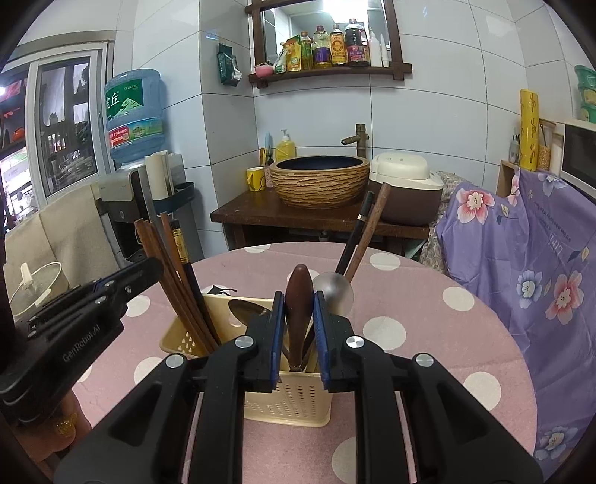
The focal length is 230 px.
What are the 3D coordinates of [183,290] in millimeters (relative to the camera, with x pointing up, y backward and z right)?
(-46, -187, -104)

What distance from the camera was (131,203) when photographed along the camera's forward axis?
0.685m

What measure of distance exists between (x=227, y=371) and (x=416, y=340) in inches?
13.09

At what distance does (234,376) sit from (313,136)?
44.74 inches

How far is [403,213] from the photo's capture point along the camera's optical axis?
61.3cm

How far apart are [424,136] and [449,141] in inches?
5.32

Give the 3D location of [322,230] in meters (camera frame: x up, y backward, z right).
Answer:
(0.032, -0.739, 0.076)

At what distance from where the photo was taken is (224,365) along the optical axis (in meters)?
0.065

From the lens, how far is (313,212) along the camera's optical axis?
0.780 meters

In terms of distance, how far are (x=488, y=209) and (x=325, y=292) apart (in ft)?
2.164

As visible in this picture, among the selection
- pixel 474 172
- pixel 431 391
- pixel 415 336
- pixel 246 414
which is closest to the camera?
pixel 431 391

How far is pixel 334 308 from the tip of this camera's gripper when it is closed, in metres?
0.041

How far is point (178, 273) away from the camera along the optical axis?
7.45 inches

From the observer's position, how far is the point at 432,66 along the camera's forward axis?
0.685 m

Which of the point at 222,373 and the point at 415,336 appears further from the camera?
the point at 415,336

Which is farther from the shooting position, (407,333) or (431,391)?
(407,333)

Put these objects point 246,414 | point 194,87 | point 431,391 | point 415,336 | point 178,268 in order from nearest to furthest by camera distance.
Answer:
point 431,391
point 178,268
point 246,414
point 415,336
point 194,87

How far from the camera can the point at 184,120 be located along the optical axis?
77.1 cm

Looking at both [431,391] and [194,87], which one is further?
[194,87]

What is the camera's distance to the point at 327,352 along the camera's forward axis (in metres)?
0.078

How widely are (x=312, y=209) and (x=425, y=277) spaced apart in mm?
464

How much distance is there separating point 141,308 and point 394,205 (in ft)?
2.287

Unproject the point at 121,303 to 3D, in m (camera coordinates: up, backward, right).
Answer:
(-0.032, -0.086, -0.088)

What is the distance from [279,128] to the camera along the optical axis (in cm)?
107.8

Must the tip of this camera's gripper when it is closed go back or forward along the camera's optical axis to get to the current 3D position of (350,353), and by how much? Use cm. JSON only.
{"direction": "back", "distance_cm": 5.5}

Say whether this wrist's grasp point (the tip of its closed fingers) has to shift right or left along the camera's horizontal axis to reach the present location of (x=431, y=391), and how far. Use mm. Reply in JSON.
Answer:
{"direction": "right", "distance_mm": 41}

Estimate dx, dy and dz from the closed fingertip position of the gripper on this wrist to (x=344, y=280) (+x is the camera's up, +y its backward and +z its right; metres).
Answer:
(0.006, -0.037, 0.033)
